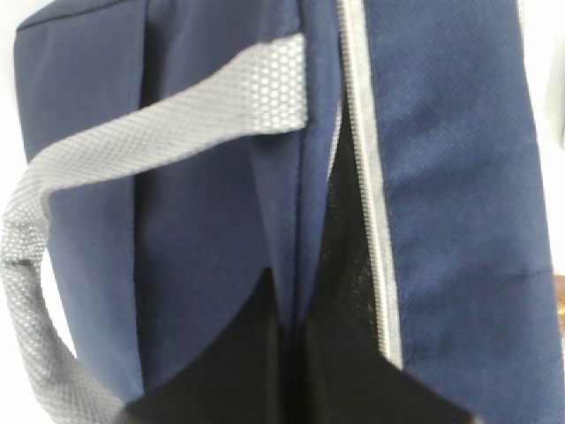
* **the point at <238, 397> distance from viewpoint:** 6.0 centimeters
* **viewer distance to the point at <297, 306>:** 9.4 centimeters
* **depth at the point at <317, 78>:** 9.0 centimeters
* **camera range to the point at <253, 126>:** 9.1 centimeters
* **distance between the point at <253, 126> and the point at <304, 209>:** 2.1 centimeters
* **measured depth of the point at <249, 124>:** 9.2 centimeters
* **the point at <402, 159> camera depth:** 10.4 centimeters
